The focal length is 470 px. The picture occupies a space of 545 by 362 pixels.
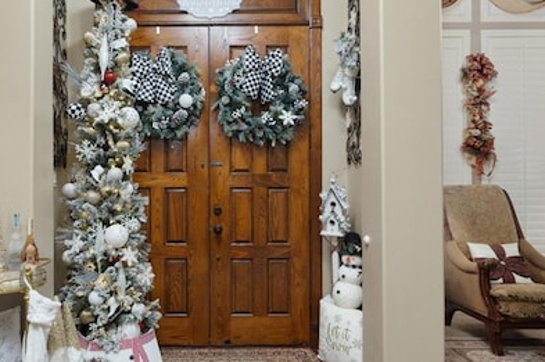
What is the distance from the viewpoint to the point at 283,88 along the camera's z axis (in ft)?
12.2

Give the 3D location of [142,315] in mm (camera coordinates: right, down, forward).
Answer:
(-827, 852, 2900)

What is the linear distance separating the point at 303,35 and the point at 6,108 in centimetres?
230

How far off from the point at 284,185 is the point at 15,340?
2.23 meters

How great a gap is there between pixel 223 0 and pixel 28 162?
6.79 ft

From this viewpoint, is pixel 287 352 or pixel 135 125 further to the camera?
pixel 287 352

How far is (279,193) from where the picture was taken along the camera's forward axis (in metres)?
3.82

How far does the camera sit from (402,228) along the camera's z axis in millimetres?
2779

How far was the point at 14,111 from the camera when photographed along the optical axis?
101 inches

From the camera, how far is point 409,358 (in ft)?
9.04

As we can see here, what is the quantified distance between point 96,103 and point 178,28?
45.1 inches

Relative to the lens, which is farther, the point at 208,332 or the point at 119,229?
the point at 208,332

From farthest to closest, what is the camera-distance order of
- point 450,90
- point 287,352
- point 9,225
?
point 450,90
point 287,352
point 9,225

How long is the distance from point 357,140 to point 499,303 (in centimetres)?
167

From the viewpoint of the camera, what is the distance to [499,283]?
3.98m

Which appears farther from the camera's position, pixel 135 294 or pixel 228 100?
pixel 228 100

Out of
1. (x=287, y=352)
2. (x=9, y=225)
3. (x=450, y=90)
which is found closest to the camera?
(x=9, y=225)

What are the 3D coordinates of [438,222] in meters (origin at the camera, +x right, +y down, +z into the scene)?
(0.91, 0.23, 2.80)

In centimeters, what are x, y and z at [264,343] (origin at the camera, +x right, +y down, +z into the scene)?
(-7, 128, 373)

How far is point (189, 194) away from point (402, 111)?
1725mm

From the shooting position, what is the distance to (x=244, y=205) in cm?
378

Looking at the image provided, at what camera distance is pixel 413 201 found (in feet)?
9.16
